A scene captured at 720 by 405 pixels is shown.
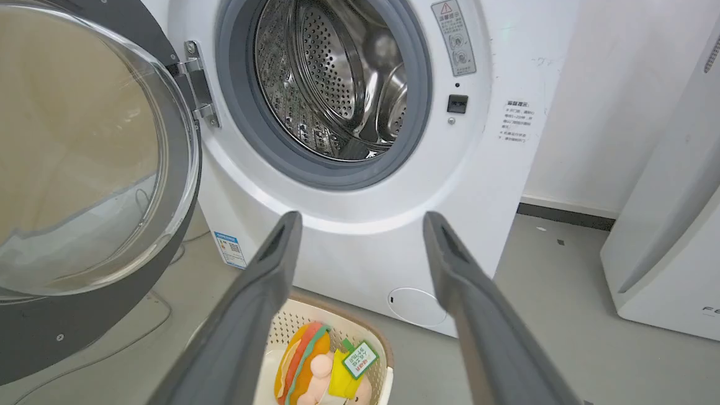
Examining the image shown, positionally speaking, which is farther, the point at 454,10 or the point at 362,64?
the point at 362,64

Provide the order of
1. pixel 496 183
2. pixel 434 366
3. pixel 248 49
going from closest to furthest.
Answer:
pixel 496 183 < pixel 248 49 < pixel 434 366

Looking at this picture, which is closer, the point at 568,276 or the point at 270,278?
the point at 270,278

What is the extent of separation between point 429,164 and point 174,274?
0.742 m

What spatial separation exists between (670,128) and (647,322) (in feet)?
1.302

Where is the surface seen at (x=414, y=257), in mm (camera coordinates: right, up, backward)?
(91, -93, -517)

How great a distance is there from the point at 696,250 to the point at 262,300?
0.725 metres

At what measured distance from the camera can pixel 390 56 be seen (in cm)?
72.0

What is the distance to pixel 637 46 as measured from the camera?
64.9 centimetres

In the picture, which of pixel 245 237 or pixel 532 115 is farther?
pixel 245 237

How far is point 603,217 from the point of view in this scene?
34.10 inches

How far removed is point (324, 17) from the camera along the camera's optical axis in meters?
0.721

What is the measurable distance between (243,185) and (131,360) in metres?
0.438

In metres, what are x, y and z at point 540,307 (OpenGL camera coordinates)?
(0.408, -0.238, -0.688)

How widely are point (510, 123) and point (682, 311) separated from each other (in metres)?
0.596

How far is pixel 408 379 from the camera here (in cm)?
57.1

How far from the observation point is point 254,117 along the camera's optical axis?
534 millimetres

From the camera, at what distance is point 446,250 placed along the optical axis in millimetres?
92

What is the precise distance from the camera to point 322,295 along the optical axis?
71.2cm

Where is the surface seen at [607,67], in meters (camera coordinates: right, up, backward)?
(0.566, 0.310, -0.688)

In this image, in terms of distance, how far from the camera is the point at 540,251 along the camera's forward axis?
82.9 centimetres

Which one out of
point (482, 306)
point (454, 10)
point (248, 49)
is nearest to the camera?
point (482, 306)

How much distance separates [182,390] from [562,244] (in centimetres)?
99.6
